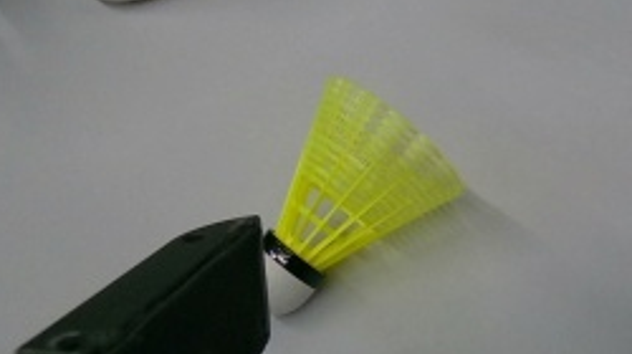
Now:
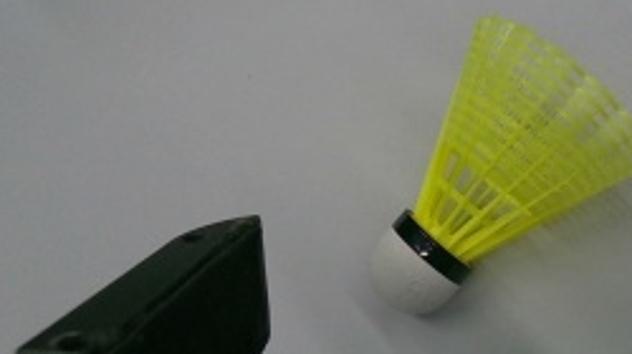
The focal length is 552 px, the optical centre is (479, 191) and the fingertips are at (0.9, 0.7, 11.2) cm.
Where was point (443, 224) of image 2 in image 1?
[303, 242]
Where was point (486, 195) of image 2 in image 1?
[339, 219]
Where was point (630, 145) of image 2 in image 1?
[450, 176]
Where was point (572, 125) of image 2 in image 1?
[407, 163]
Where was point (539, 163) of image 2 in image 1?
[381, 193]
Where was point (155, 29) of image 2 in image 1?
[94, 115]
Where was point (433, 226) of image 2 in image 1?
[295, 243]
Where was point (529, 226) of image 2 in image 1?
[373, 240]
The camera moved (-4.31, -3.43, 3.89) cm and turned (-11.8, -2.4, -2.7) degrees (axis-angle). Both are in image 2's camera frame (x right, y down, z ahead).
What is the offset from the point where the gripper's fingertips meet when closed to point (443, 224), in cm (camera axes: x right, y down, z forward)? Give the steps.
Same point in image 1: (303, 242)
Lens distortion: small
Without the rotation = (303, 242) rotated by (11.8, 2.4, 2.7) degrees = (328, 120)
Shift in x = 328 − 443 = -115 px
Pixels from centre = 328 − 479 = -151 px
Depth = (focal length × move right − pixels from centre × move ahead) / shift = (552 × (-4.31) − (-151) × 3.89) / (-115) = (-2379.12 − (-587.39)) / (-115) = -1791.73 / (-115) = 15.6 cm
Right of the camera = (x − centre x) × depth / focal length = (443 − 479) × 15.6 / 552 = -1.0 cm
Down from the camera = (y − centre y) × depth / focal length = (224 − 191) × 15.6 / 552 = 0.9 cm
Offset = (right, down, depth) − fingertips = (-1.0, 0.9, 15.6) − (0.9, 0.7, 11.2) = (-1.9, 0.2, 4.4) cm
Is that point where the fingertips would close? no
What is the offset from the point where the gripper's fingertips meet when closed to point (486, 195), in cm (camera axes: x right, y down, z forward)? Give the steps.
Same point in image 1: (339, 219)
Lens distortion: small
Without the rotation = (339, 219) rotated by (11.8, 2.4, 2.7) degrees = (363, 99)
Shift in x = 363 − 486 = -123 px
Pixels from centre = 363 − 479 = -116 px
Depth = (focal length × move right − pixels from centre × move ahead) / shift = (552 × (-4.31) − (-116) × 3.89) / (-123) = (-2379.12 − (-451.24)) / (-123) = -1927.88 / (-123) = 15.7 cm
Right of the camera = (x − centre x) × depth / focal length = (486 − 479) × 15.7 / 552 = 0.2 cm
Down from the camera = (y − centre y) × depth / focal length = (195 − 191) × 15.7 / 552 = 0.1 cm
Offset = (right, down, depth) − fingertips = (0.2, 0.1, 15.7) − (0.9, 0.7, 11.2) = (-0.7, -0.6, 4.5) cm
Is that point where the fingertips would close? no
